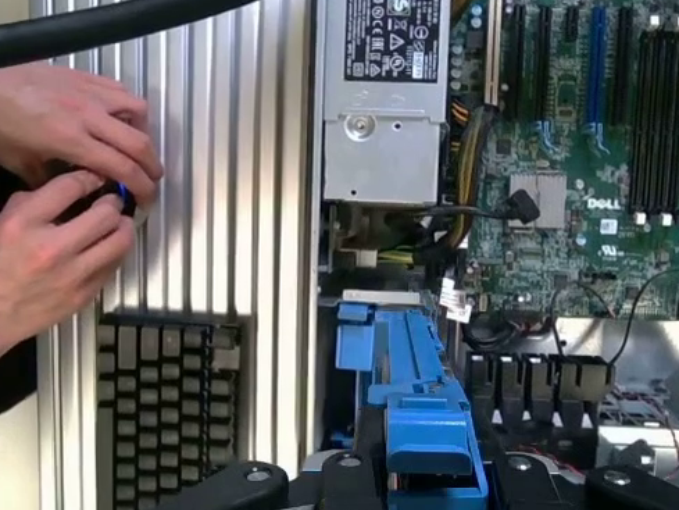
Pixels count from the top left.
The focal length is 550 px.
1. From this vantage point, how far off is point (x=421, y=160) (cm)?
29.6 cm
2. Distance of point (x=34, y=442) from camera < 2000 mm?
Yes
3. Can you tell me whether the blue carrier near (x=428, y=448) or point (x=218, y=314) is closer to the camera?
The blue carrier near (x=428, y=448)
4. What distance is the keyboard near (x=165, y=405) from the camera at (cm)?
47.0 cm
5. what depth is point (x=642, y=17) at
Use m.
0.414 m
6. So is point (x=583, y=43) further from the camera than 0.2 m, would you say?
Yes
